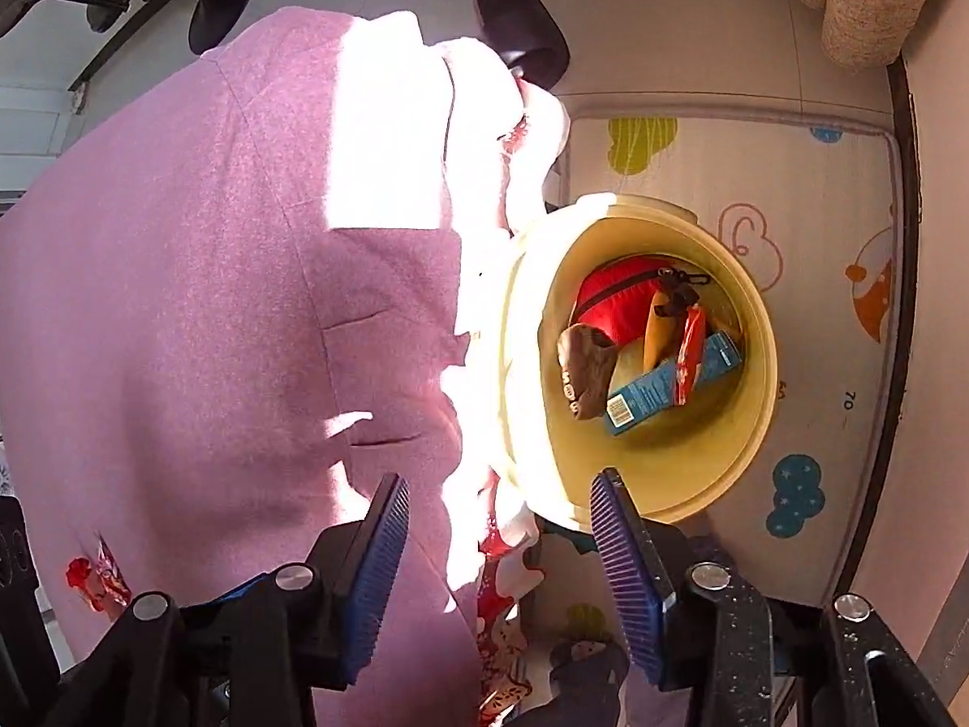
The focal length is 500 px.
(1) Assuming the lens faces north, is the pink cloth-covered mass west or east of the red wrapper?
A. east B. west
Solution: B. west
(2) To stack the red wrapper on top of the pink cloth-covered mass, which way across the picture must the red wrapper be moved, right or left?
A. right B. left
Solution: B. left
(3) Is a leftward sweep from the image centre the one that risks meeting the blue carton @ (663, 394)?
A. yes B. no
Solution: B. no
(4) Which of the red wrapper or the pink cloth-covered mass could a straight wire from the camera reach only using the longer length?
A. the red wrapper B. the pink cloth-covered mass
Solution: A. the red wrapper
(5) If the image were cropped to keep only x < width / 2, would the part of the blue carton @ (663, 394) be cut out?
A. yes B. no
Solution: A. yes
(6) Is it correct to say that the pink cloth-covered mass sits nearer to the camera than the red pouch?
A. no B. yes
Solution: B. yes
